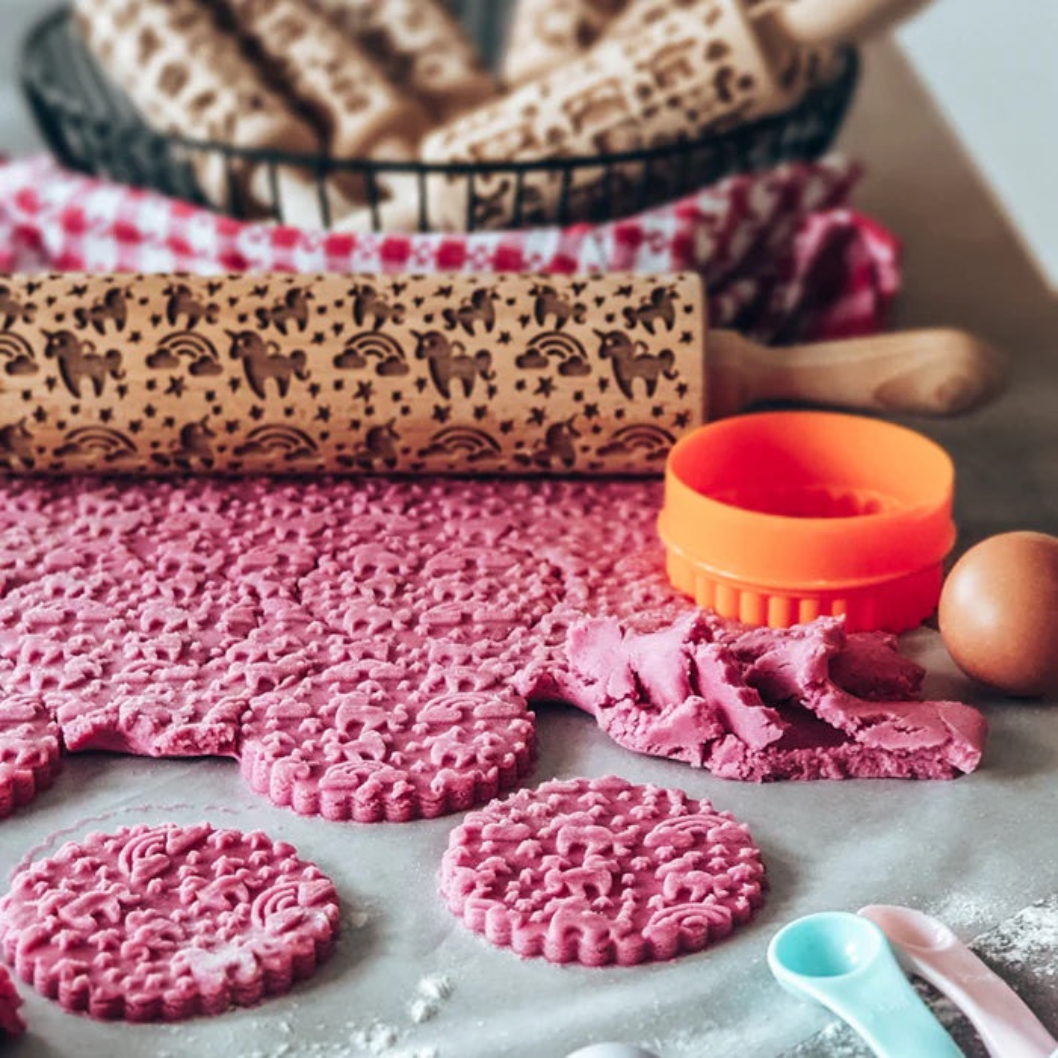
### Am I right that the rolling pin wooden handle located at (857,372) is wider than 4.5cm? Return a boolean.
False

### Am I right that the orange cookie cutter located at (809,520) is wider than 10cm? Return a boolean.
False

### In three-dimensional space, how far apart are the round patterned cookie located at (602,874) and the teal measuring spoon located at (857,983), in centimeters? Leave out the unit.
6.4

### What's the end-to-end length of the round patterned cookie located at (602,874), in centimeters? Leave out the unit.
7.3

